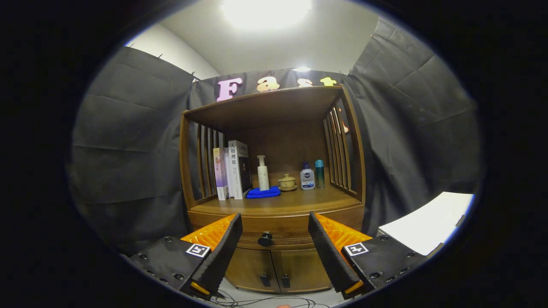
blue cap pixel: (306, 165)
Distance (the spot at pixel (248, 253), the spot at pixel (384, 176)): 40.4 inches
